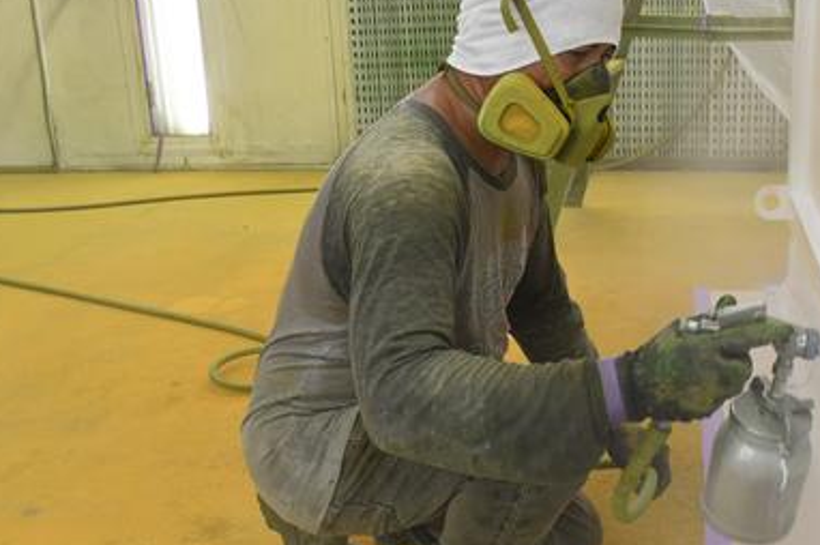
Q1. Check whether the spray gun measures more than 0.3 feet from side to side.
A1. yes

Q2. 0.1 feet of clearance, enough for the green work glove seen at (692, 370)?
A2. no

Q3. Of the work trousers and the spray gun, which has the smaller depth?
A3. Going with the spray gun.

